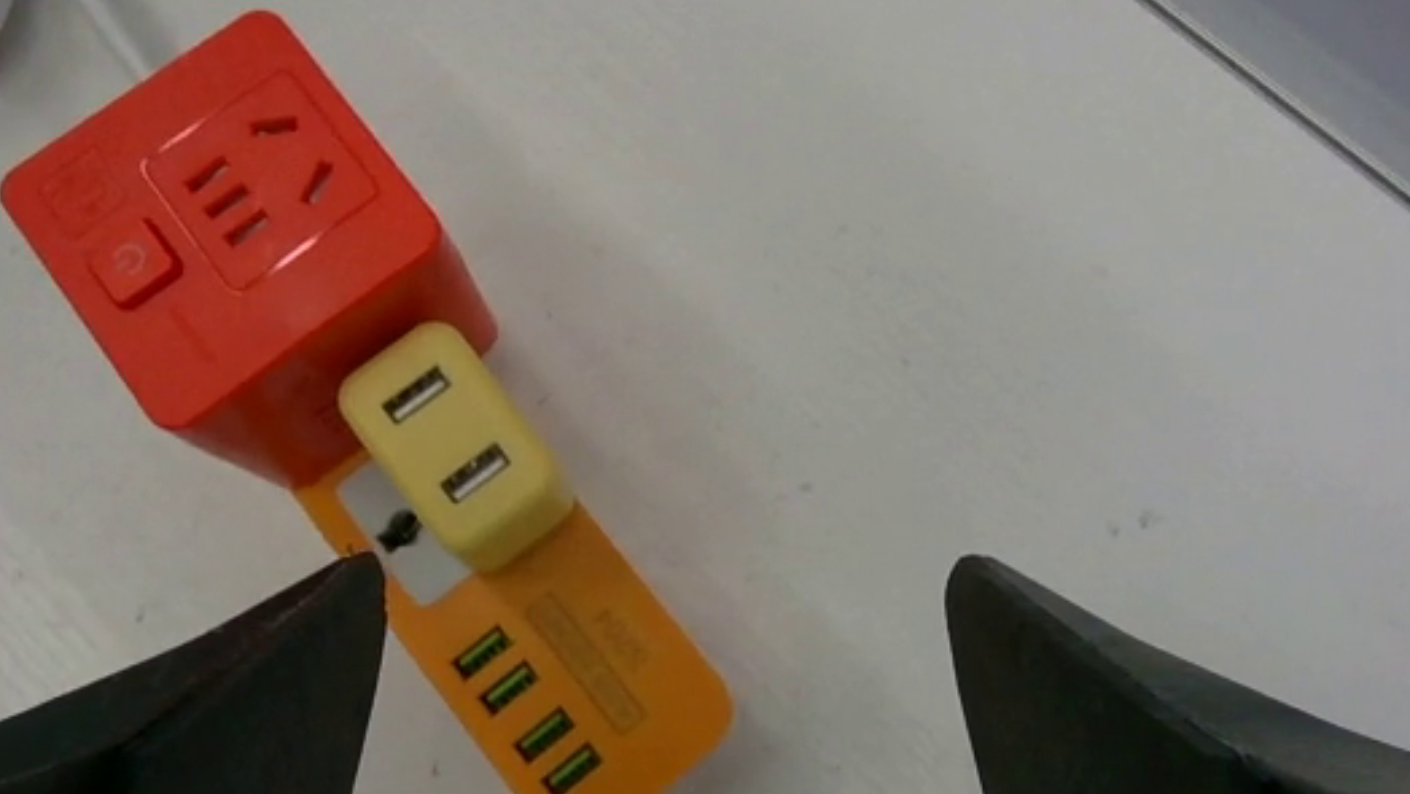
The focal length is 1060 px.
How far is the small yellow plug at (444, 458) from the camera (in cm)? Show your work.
True size ≈ 2.5 cm
Edges: (402, 491), (514, 407)
Apparent size = sqrt((514 - 402)^2 + (491 - 407)^2) = 140 px
Depth = focal length * true size / apparent size = 1060 * 2.5 / 140 = 18.9 cm
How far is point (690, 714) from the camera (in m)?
0.222
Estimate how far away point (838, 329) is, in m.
0.273
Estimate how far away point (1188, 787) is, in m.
0.080
